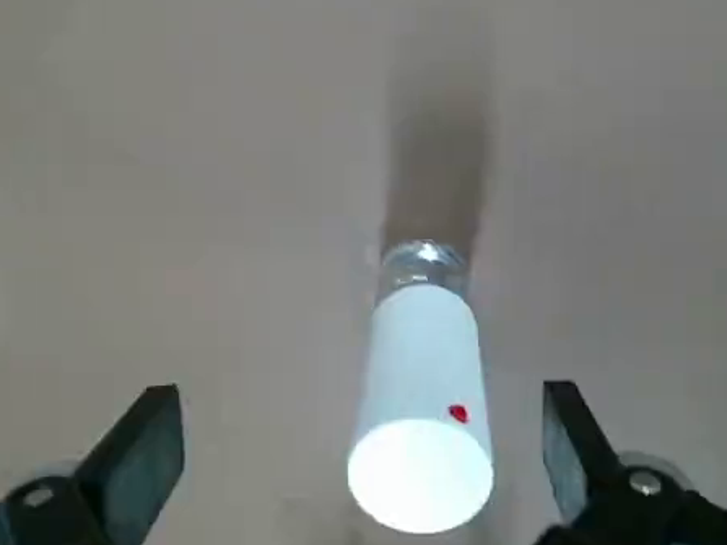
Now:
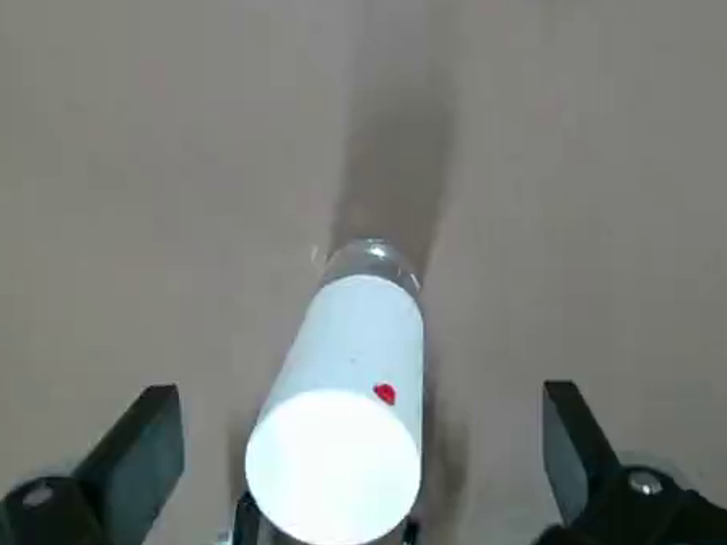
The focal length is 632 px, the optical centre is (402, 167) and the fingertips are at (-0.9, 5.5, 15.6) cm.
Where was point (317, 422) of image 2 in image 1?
[403, 446]
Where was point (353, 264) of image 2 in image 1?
[408, 271]
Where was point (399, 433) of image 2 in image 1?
[473, 449]
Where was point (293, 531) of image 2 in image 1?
[388, 527]
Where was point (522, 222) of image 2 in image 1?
[559, 213]
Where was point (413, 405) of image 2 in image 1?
[483, 419]
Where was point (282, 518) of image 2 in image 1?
[377, 519]
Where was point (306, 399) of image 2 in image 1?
[392, 428]
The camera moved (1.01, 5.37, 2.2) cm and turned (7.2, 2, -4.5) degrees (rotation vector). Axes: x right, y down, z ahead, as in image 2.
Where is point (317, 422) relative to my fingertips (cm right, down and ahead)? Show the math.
In image 1: (403, 446)
Lens distortion: small
With the camera's turn undone = (403, 446) rotated by (-7.2, -2, 4.5) degrees = (354, 546)
Disparity in y = 546 − 422 = 124 px
Pixels from centre = 546 − 167 = 379 px
Depth = (focal length × move down − pixels from centre × move ahead) / disparity = (632 × 5.37 − 379 × 2.2) / 124 = (3393.84 − 833.8) / 124 = 2560.04 / 124 = 20.6 cm
Right of the camera = (x − centre x) × depth / focal length = (317 − 402) × 20.6 / 632 = -2.8 cm
Down from the camera = (y − centre y) × depth / focal length = (422 − 167) × 20.6 / 632 = 8.3 cm
Offset = (right, down, depth) − fingertips = (-2.8, 8.3, 20.6) − (-0.9, 5.5, 15.6) = (-1.9, 2.8, 5.0) cm
Between the fingers? no
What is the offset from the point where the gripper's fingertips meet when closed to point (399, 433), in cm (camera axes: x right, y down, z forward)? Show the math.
In image 1: (473, 449)
Lens distortion: small
With the camera's turn undone = (473, 449) rotated by (-7.2, -2, 4.5) degrees = (428, 554)
Disparity in y = 554 − 433 = 121 px
Pixels from centre = 554 − 167 = 387 px
Depth = (focal length × move down − pixels from centre × move ahead) / disparity = (632 × 5.37 − 387 × 2.2) / 121 = (3393.84 − 851.4) / 121 = 2542.44 / 121 = 21.0 cm
Right of the camera = (x − centre x) × depth / focal length = (399 − 402) × 21.0 / 632 = -0.1 cm
Down from the camera = (y − centre y) × depth / focal length = (433 − 167) × 21.0 / 632 = 8.8 cm
Offset = (right, down, depth) − fingertips = (-0.1, 8.8, 21.0) − (-0.9, 5.5, 15.6) = (0.8, 3.3, 5.4) cm
Between the fingers? no
